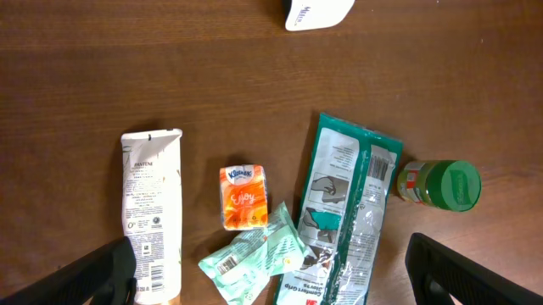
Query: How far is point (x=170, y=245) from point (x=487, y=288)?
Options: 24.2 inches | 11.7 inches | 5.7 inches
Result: 11.7 inches
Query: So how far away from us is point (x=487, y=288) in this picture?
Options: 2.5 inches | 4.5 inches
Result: 2.5 inches
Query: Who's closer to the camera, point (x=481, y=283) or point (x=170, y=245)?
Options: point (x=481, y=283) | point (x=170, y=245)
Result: point (x=481, y=283)
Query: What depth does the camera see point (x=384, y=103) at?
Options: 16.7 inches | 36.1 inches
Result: 16.7 inches
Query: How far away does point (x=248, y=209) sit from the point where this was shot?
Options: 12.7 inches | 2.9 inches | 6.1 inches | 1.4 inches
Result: 12.7 inches
